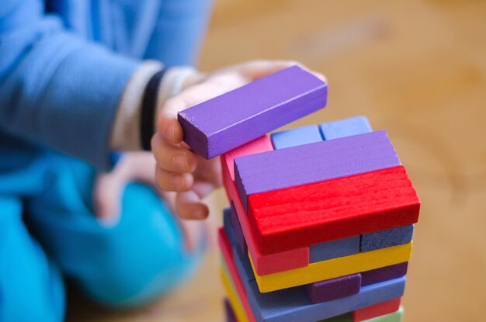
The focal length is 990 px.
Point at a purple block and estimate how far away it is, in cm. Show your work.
Pixel: (314, 163)
Endpoints: (236, 178), (393, 147)
Size in pixels = sqrt((393 - 236)^2 + (178 - 147)^2) = 160 px
True size: about 6.8 cm
Distance from the camera = focal length * true size / size in pixels = 990 * 6.8 / 160 = 42.1 cm
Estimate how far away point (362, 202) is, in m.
0.406
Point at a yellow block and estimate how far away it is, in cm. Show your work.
Pixel: (334, 268)
Endpoints: (258, 284), (410, 251)
Size in pixels = sqrt((410 - 258)^2 + (284 - 251)^2) = 156 px
True size: about 6.6 cm
Distance from the camera = focal length * true size / size in pixels = 990 * 6.6 / 156 = 41.9 cm
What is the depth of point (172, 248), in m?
0.691
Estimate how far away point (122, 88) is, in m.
0.555
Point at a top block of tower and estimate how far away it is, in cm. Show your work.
Pixel: (252, 111)
Endpoints: (184, 137), (325, 83)
Size in pixels = sqrt((325 - 184)^2 + (137 - 83)^2) = 151 px
True size: about 6.9 cm
Distance from the camera = focal length * true size / size in pixels = 990 * 6.9 / 151 = 45.2 cm
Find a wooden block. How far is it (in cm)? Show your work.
Pixel: (332, 209)
Endpoints: (250, 223), (416, 192)
Size in pixels = sqrt((416 - 250)^2 + (223 - 192)^2) = 169 px
True size: about 6.9 cm
Distance from the camera = focal length * true size / size in pixels = 990 * 6.9 / 169 = 40.4 cm
